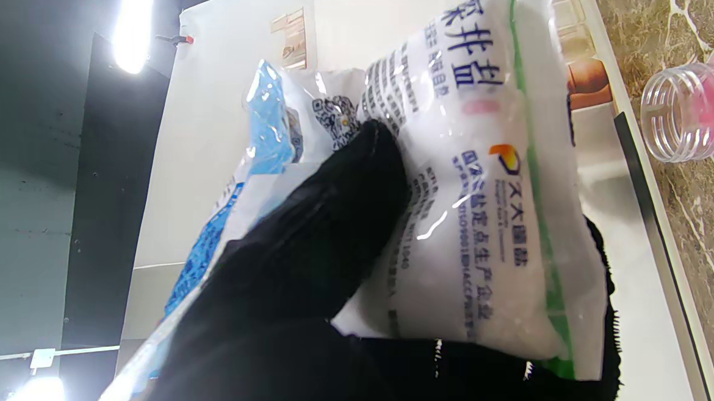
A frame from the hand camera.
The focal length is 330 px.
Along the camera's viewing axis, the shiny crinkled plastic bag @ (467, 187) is 7 centimeters out.
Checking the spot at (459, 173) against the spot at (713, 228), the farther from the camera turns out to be the spot at (713, 228).
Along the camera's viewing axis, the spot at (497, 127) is 7 centimeters out.
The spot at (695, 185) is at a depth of 36 centimeters.
